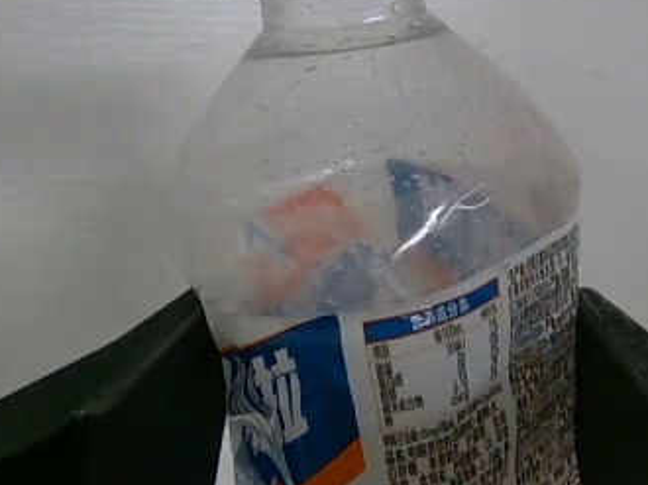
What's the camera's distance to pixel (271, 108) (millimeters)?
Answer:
120 mm
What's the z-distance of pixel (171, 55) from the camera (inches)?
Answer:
9.9 in
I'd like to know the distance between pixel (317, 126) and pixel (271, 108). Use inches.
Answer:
0.4 in
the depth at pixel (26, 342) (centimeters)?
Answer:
25.0 cm
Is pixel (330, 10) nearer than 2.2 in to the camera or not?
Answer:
Nope
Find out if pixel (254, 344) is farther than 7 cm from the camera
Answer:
Yep
